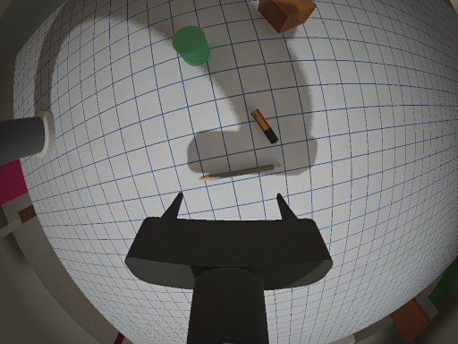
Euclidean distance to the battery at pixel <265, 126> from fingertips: 8.7 cm.
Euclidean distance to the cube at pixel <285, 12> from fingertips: 20.6 cm.
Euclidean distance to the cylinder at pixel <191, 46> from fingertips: 15.8 cm.
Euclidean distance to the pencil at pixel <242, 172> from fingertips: 4.5 cm.
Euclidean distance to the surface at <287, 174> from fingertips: 8.7 cm.
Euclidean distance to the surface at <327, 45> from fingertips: 23.5 cm.
